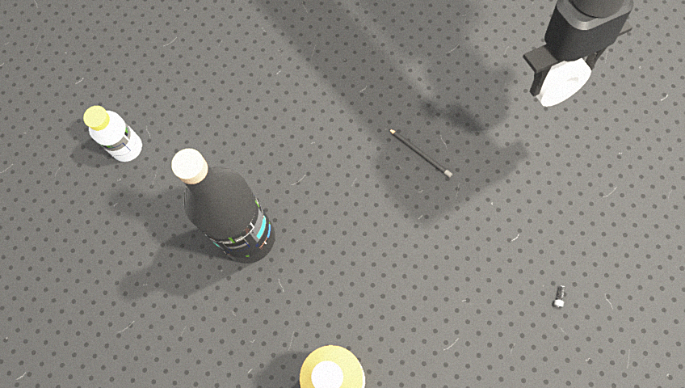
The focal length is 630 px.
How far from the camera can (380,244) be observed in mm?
878

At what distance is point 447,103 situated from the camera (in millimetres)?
936

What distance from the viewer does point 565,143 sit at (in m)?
0.908

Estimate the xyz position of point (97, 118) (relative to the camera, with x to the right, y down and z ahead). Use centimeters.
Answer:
(-32.3, -10.0, 83.6)

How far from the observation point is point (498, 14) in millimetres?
975

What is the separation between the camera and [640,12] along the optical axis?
3.164 ft

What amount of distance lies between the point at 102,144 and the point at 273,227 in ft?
0.856

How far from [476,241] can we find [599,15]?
381 mm

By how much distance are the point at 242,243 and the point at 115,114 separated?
0.270 meters

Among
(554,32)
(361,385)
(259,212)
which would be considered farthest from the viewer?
(259,212)

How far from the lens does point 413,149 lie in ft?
2.994

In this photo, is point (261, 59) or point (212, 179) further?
point (261, 59)

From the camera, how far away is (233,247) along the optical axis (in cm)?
78.3

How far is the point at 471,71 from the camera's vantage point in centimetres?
94.9

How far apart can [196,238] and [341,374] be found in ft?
1.166

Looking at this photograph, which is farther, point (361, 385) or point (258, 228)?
point (258, 228)

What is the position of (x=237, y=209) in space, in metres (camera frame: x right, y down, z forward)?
(-0.115, 0.017, 0.694)
